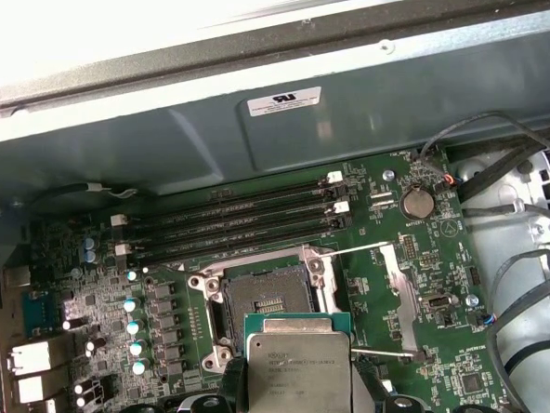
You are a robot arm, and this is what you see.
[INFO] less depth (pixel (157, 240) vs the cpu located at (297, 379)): cpu located at (297, 379)
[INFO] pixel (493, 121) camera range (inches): 9
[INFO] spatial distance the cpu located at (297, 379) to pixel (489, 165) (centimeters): 22
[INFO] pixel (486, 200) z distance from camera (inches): 11
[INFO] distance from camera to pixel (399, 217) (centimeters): 26
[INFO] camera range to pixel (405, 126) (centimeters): 22
